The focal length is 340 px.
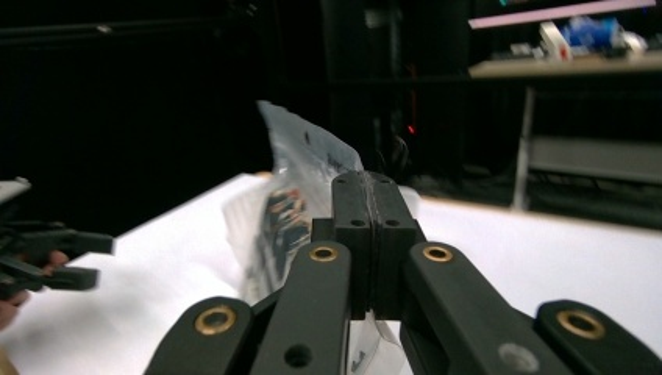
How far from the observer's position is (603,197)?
170.5cm

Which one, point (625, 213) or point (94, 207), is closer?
point (94, 207)

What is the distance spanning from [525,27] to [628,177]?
77.9 centimetres

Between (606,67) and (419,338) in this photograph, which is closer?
(419,338)

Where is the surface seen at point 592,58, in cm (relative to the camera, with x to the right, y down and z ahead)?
(81.7, -40.1, 105.0)

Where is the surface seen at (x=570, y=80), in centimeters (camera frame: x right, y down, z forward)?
(67.5, -30.0, 94.6)

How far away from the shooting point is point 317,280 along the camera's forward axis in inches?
2.51

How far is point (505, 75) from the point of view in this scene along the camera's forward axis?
102.3 cm

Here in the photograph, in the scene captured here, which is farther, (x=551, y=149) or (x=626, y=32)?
(x=551, y=149)

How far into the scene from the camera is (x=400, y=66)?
6.693 feet

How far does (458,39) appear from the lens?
1.449m

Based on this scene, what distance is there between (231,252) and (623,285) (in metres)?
0.478

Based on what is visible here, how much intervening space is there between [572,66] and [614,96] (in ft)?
2.034

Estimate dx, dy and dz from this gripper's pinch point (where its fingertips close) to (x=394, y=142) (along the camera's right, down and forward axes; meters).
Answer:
(0.385, -0.279, 1.989)

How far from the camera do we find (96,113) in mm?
1118

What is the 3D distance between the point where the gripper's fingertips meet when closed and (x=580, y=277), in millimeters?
375

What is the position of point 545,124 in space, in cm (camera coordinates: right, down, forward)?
(100.5, -29.4, 157.5)

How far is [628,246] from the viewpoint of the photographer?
39.6cm

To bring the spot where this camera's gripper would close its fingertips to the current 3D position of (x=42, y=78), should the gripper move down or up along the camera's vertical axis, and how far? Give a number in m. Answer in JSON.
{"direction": "up", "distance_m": 0.327}

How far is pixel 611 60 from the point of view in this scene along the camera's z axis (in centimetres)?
99.7

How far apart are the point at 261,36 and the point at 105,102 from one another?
2.341ft

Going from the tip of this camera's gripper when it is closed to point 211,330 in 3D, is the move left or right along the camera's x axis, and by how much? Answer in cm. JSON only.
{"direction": "left", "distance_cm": 2.8}

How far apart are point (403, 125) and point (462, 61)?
67.0 cm

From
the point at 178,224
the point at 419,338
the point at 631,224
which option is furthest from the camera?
the point at 631,224

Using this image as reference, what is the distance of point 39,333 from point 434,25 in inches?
64.25

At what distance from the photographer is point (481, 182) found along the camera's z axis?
2.038m

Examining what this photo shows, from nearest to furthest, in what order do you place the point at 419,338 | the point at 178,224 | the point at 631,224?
the point at 419,338 → the point at 178,224 → the point at 631,224
